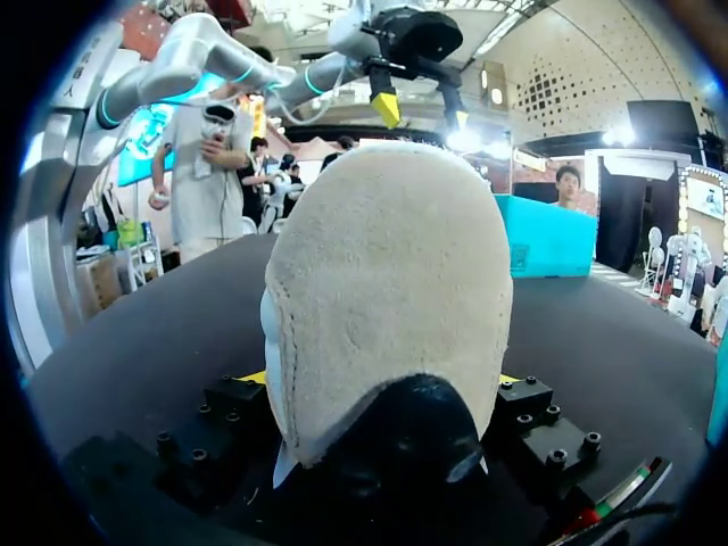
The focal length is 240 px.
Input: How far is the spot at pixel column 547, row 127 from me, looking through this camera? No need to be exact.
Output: about 449 cm
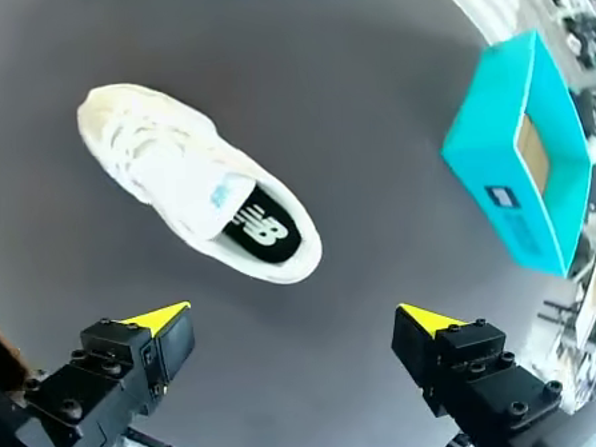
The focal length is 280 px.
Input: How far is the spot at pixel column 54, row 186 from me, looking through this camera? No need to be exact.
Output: about 25 cm
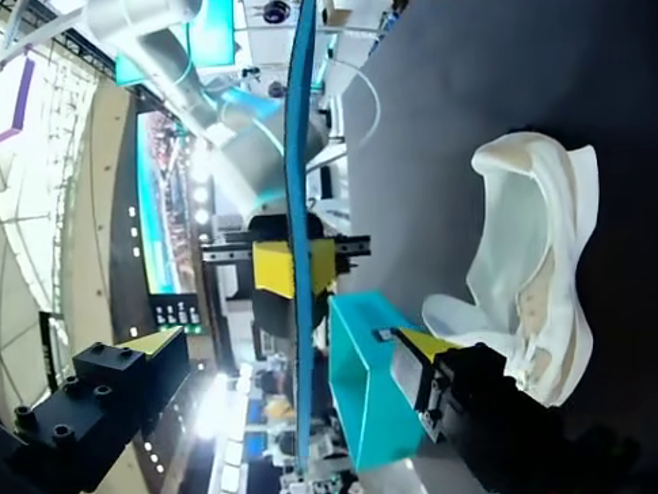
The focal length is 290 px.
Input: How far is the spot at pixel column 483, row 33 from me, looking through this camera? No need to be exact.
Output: about 25 cm
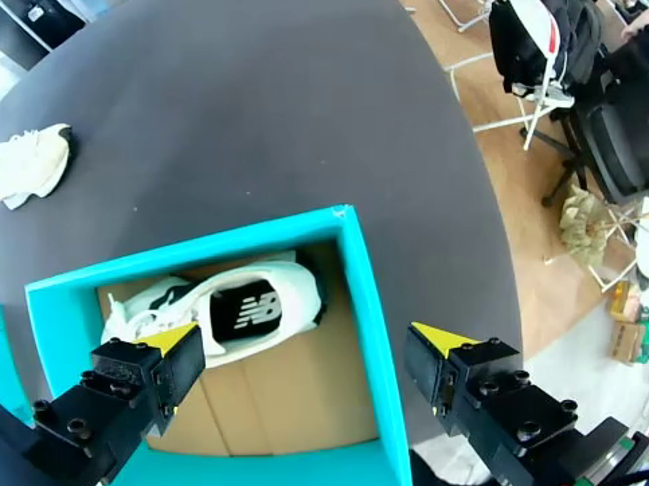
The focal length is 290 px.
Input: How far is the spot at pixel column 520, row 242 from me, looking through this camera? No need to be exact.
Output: about 111 cm
